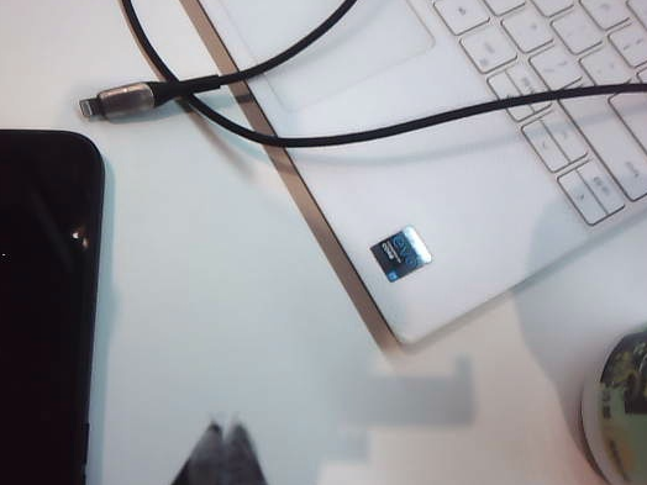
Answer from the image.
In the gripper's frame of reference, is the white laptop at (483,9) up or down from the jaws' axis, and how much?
32 millimetres up
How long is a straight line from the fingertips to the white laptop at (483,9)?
201 millimetres
